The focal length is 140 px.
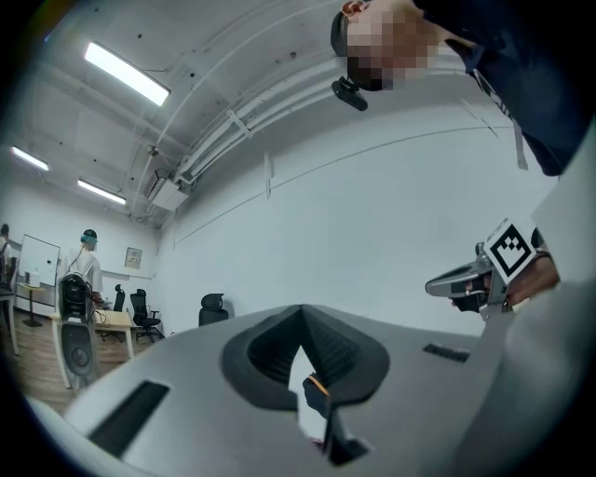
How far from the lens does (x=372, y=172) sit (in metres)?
0.947

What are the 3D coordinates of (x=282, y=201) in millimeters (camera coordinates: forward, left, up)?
(1267, 142, 323)

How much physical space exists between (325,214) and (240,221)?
37.41 inches

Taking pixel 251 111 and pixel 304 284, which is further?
pixel 251 111

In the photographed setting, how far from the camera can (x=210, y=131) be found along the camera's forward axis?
1.415 metres

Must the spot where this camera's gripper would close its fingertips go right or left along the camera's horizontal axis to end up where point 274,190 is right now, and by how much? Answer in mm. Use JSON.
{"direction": "left", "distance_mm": 247}

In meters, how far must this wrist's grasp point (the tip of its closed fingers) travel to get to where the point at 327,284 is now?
0.853

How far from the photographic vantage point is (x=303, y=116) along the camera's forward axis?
1562 millimetres

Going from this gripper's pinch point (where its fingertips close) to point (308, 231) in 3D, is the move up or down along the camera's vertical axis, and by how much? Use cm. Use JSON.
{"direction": "up", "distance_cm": 9.4}

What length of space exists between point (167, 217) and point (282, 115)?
13.631ft

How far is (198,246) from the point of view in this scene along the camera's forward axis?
1.834 metres

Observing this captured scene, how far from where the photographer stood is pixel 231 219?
158.0 centimetres

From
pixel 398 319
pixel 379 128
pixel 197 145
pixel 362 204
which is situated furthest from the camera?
pixel 197 145

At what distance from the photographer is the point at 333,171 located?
1.102 metres

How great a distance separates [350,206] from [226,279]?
1.373 meters

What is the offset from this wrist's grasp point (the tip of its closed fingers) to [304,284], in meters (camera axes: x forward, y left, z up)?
(0.860, -0.041, -0.288)

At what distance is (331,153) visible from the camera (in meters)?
1.177

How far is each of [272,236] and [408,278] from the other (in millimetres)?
1051

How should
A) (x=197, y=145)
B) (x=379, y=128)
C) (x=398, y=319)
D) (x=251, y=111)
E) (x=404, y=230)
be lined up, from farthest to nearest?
(x=197, y=145) → (x=251, y=111) → (x=379, y=128) → (x=404, y=230) → (x=398, y=319)

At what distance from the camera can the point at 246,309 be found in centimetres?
115.3

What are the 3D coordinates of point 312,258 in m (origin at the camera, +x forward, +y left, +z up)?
(0.996, -0.102, -0.156)

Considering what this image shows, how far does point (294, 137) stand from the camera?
1501 mm

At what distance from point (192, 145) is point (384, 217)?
276.7 cm

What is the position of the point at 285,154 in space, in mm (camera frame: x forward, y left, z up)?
(1484, 146, 953)

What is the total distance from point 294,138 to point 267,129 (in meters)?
0.752

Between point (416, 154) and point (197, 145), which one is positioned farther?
point (197, 145)
